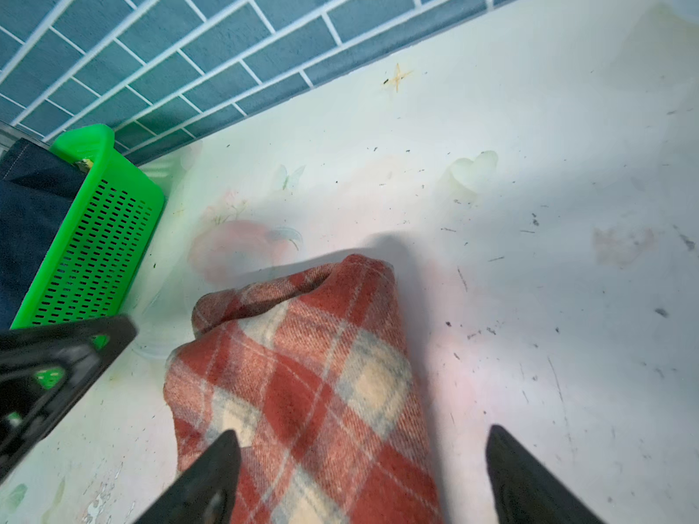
[INFO] farther of the surface at (594, 229) and the surface at (209, 18): surface at (209, 18)
[INFO] distance between the surface at (425, 278) and the surface at (594, 229) (mm): 105
[INFO] line length the surface at (282, 45) to the surface at (209, 18) (mm): 78
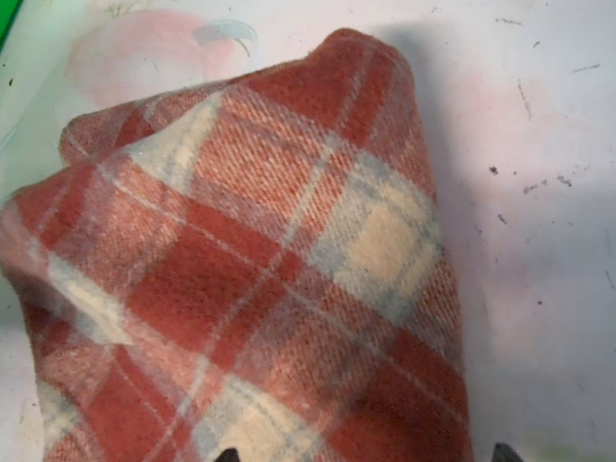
[INFO] distance between the surface at (514, 424) and the surface at (238, 391) (mm): 100
[INFO] line length the surface at (339, 40) to the surface at (24, 28) (mm): 350
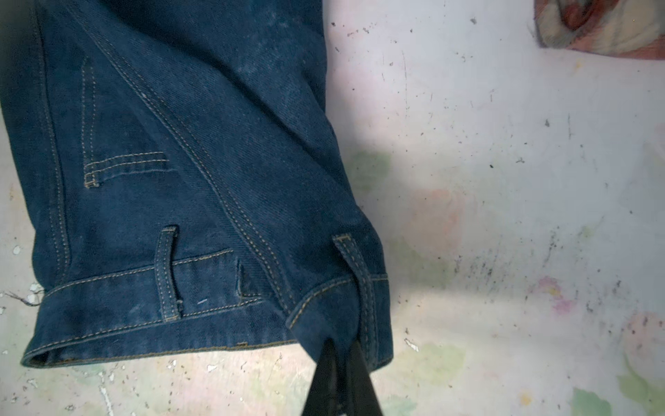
[INFO] distance between the surface at (104, 328) and the surface at (189, 322) (mm): 58
[INFO] line length the surface at (378, 159) to the surface at (448, 34) (mm): 107
